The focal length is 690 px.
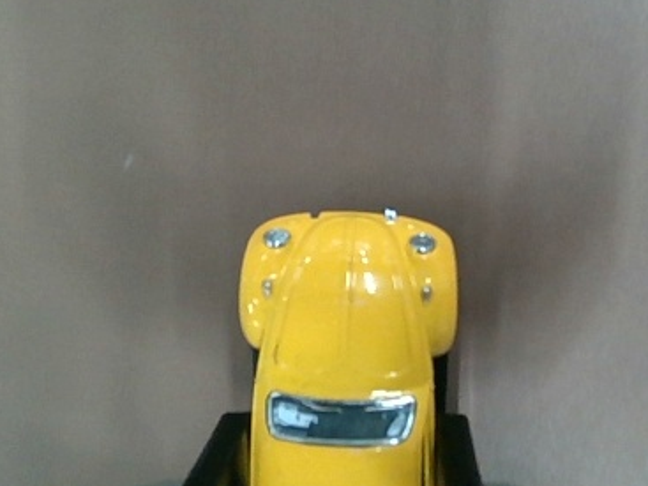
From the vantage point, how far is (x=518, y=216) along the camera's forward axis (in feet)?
0.50

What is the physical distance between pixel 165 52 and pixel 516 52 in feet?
0.27

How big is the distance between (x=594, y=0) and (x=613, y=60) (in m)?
0.01

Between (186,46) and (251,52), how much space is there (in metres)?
0.02

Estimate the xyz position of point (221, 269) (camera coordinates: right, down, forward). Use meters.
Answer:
(-0.025, 0.006, 0.170)

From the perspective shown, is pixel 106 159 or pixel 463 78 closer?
pixel 463 78

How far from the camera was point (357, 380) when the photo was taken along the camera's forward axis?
0.438ft

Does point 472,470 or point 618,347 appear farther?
point 618,347

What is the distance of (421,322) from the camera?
0.14 meters

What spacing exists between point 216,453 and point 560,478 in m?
0.08

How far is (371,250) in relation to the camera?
0.453 ft

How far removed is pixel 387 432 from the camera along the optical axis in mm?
133

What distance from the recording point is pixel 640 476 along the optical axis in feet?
0.52

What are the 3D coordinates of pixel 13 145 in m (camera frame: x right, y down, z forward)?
(-0.077, -0.024, 0.176)

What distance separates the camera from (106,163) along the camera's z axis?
172 millimetres

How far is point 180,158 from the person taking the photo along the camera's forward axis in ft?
0.55

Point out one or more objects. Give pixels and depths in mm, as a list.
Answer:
- car (343, 414): 133 mm

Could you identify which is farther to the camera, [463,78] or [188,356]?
[188,356]
